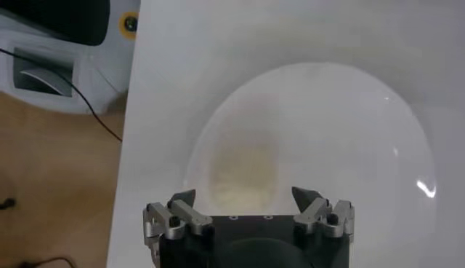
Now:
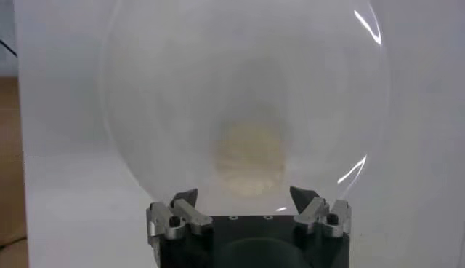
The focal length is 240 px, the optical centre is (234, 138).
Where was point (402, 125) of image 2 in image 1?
[448, 229]
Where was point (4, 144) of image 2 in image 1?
[58, 170]
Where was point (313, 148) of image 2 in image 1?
[357, 246]
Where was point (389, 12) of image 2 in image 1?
[437, 124]
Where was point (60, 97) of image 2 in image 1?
[147, 186]
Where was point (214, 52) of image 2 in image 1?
[277, 157]
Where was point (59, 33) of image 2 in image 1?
[154, 135]
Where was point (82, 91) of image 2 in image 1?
[165, 182]
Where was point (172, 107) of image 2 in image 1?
[237, 202]
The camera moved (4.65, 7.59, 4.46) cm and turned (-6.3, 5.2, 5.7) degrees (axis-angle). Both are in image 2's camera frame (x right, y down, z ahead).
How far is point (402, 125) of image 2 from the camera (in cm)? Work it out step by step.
Match in image 1: (448, 229)
Lens distortion: small
Without the rotation = (448, 229) rotated by (6.3, -5.2, -5.7) degrees = (412, 176)
Shift in y = 176 - 125 = 51 px
Pixels from centre = 176 - 138 = 38 px
Depth = (focal length * move down - pixels from centre * move ahead) / shift = (240 * 7.59 - 38 * 4.46) / 51 = (1821.6 - 169.48) / 51 = 1652.12 / 51 = 32.4 cm
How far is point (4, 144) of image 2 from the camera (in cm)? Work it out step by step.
Match in image 1: (58, 170)
Lens distortion: small
Without the rotation = (58, 170) rotated by (6.3, -5.2, -5.7) degrees = (28, 164)
Shift in x = 28 - 4 = 24 px
Pixels from centre = 28 - 234 = -206 px
Depth = (focal length * move right - pixels from centre * move ahead) / shift = (240 * 4.65 - (-206) * 4.46) / 24 = (1116 - (-918.76)) / 24 = 2034.76 / 24 = 84.8 cm
